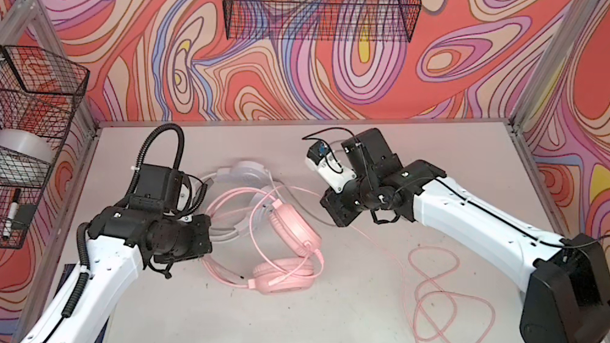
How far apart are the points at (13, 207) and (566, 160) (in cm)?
119.0
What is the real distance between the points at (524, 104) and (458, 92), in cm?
18.8
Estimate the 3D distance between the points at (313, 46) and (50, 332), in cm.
87.1
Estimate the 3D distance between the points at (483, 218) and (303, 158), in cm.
34.3
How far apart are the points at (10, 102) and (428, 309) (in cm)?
87.4
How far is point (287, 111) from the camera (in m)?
1.265
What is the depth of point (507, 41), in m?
1.113
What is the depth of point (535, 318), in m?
0.494
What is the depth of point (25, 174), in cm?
74.6
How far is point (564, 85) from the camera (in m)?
1.093
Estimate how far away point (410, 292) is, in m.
0.933
